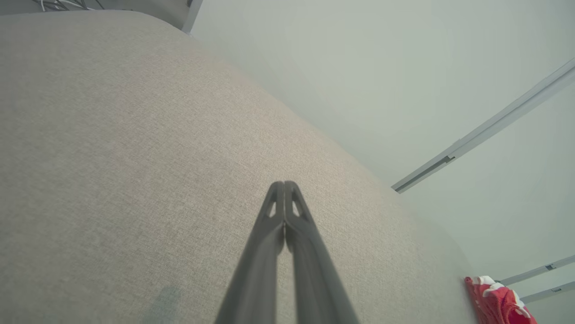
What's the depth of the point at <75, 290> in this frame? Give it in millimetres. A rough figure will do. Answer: Close to 128 millimeters.
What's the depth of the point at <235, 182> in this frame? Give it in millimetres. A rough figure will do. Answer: Close to 249 millimeters.
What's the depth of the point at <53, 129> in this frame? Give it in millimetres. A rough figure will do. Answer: Close to 171 millimeters.
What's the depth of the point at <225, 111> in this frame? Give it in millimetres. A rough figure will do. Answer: Close to 321 millimeters.
